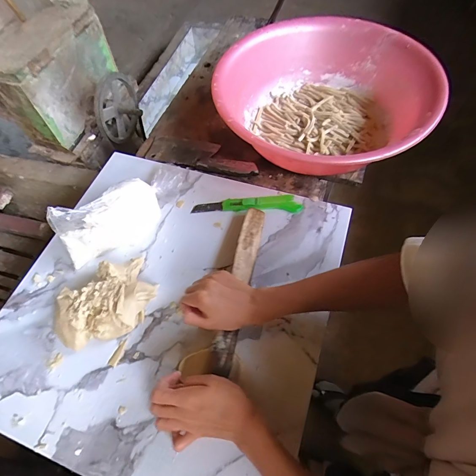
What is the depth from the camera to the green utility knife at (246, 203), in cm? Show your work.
Edges: (195, 205), (303, 205)
Physical size across the view: about 19.7 cm
Apparent size = 303 - 195 = 108 px
Focal length: about 310 px
Depth = focal length * physical size / apparent size = 310 * 19.7 / 108 = 56.5 cm
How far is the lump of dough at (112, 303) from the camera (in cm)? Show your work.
Edges: (56, 334), (157, 285)
Physical size across the view: about 17.1 cm
Apparent size = sqrt((157 - 56)^2 + (334 - 285)^2) = 112 px
Depth = focal length * physical size / apparent size = 310 * 17.1 / 112 = 47.3 cm
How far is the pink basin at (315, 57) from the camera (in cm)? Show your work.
Edges: (211, 96), (448, 96)
Physical size across the view: about 46.8 cm
Apparent size = 448 - 211 = 237 px
Depth = focal length * physical size / apparent size = 310 * 46.8 / 237 = 61.2 cm
